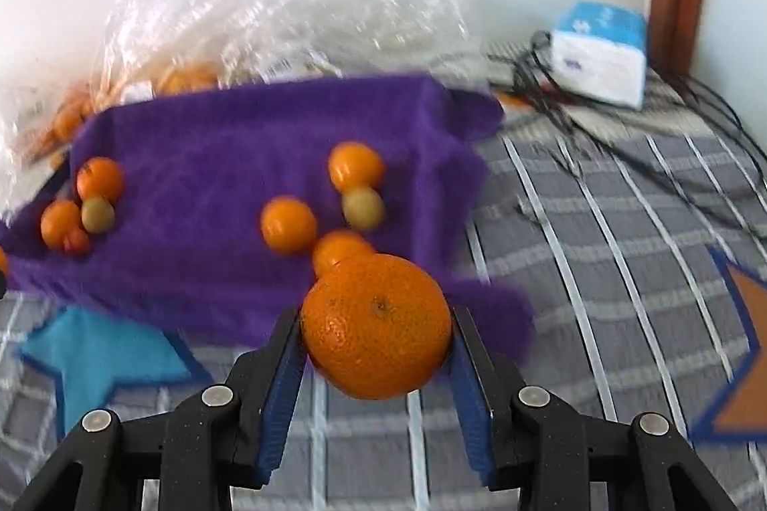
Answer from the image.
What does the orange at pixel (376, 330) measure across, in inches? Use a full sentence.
A grasp on the orange at pixel (376, 330) requires a jaw opening of about 1.5 inches.
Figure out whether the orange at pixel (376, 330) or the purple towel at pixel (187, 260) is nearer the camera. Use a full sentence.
Of the purple towel at pixel (187, 260) and the orange at pixel (376, 330), nearest the camera position is the orange.
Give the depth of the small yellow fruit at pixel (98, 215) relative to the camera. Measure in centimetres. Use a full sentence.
The camera is separated from the small yellow fruit at pixel (98, 215) by 25.4 centimetres.
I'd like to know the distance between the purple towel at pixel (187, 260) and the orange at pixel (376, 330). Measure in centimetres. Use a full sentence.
Measured in 3D, the distance from the purple towel at pixel (187, 260) to the orange at pixel (376, 330) is 18.2 centimetres.
